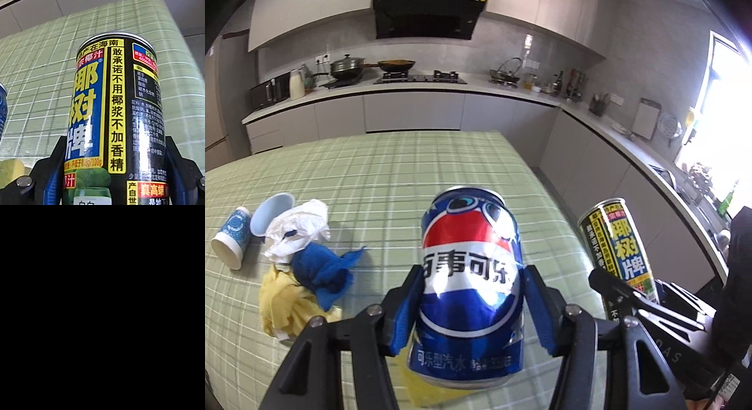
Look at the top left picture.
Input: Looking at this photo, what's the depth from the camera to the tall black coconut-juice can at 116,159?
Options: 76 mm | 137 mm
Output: 76 mm
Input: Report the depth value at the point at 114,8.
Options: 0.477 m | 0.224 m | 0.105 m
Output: 0.477 m
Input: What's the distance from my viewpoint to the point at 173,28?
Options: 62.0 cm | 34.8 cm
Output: 34.8 cm
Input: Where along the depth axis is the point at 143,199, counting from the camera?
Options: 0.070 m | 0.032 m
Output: 0.070 m
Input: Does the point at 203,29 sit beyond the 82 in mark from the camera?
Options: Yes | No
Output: No
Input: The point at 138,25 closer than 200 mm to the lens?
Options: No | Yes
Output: No
